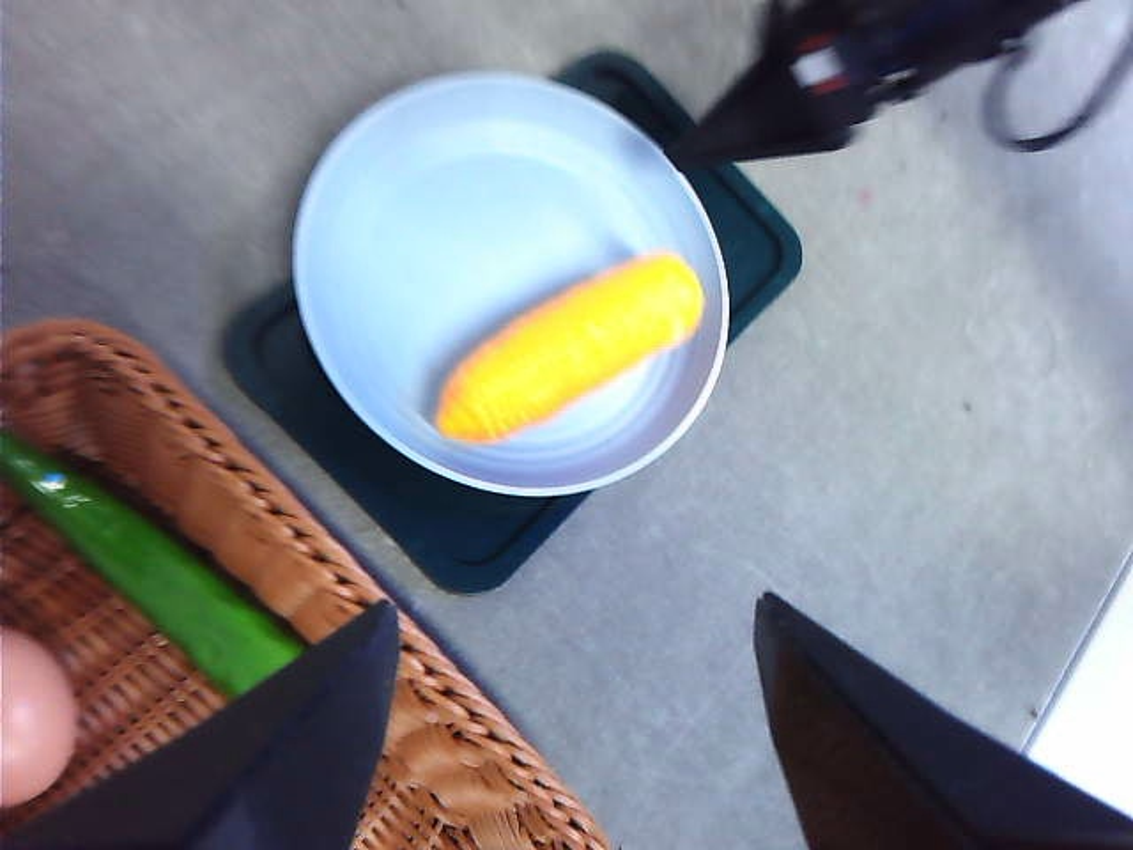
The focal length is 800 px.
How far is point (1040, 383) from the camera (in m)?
0.481
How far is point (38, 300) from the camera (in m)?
0.341
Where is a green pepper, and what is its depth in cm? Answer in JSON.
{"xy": [225, 633], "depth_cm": 29.3}
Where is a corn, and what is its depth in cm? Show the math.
Location: (556, 353)
Edge pixels: (436, 421), (695, 275)
Apparent size = √((695 - 436)² + (421 - 275)²) = 297 px
Physical size ≈ 14.7 cm
Depth = focal length × physical size / apparent size = 800 × 14.7 / 297 = 39.6 cm
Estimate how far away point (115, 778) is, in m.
0.076
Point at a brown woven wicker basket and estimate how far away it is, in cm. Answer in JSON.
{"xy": [462, 783], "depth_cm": 30.7}
